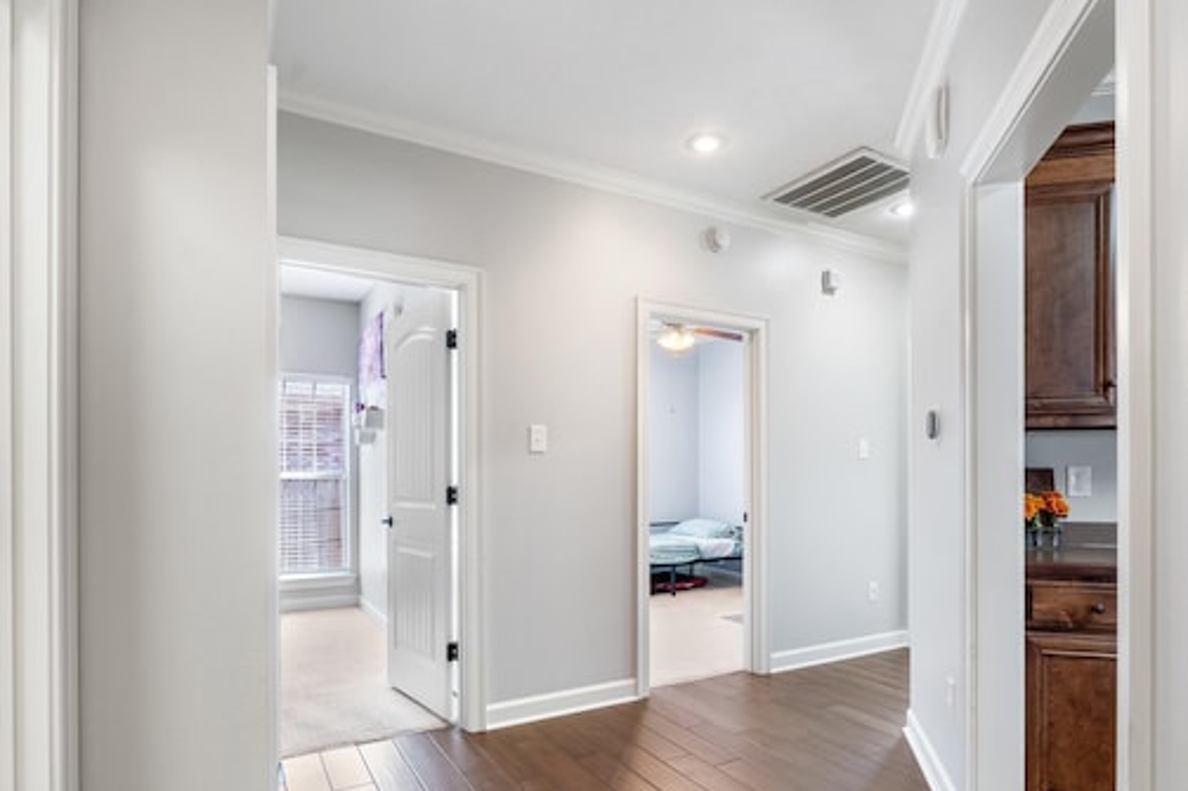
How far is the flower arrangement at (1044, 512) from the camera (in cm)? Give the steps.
Edge pixels: (1023, 510), (1069, 510)
Physical size ≈ 16.2 cm
Size in pixels = 1069 - 1023 = 46 px
Focal length ≈ 690 px
Distance = focal length * physical size / size in pixels = 690 * 16.2 / 46 = 243.0 cm
